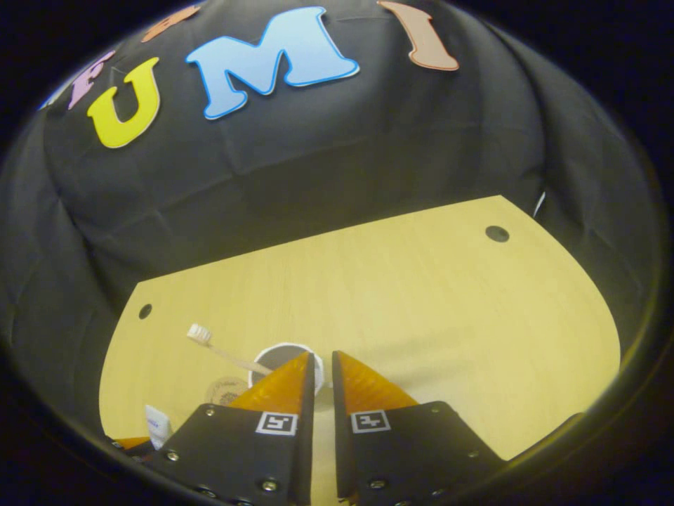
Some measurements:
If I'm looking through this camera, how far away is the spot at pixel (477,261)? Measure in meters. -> about 0.355 m
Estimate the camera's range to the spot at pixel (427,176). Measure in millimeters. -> about 503 mm
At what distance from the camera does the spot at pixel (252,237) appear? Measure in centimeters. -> about 58.0 cm
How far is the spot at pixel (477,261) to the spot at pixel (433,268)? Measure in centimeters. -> about 8.5 cm
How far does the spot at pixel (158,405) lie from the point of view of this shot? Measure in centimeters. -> about 21.9 cm
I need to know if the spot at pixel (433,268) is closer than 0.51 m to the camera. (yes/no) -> yes
